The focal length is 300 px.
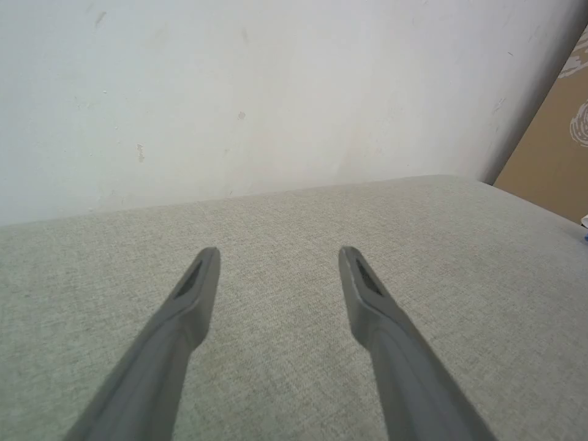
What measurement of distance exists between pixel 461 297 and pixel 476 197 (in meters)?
0.27

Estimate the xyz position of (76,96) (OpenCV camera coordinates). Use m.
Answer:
(-0.214, -0.122, 0.292)

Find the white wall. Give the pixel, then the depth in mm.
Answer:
(146, 92), 325 mm

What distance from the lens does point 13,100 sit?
0.27 m

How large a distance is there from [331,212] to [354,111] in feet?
0.96

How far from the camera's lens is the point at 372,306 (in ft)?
0.26

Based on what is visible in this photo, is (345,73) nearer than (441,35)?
Yes

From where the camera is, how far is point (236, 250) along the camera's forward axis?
201 millimetres

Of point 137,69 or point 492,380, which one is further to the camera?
point 137,69

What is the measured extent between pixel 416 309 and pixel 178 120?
1.073 feet

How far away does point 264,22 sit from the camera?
0.36 metres

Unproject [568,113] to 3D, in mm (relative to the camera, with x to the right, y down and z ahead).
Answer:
(736, -288, 791)

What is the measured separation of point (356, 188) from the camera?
0.36m

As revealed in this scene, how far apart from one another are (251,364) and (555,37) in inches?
43.32

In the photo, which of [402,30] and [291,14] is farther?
[402,30]

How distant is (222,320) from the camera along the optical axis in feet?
0.48

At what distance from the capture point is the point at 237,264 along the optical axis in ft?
0.62

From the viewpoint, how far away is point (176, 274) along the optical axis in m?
0.17
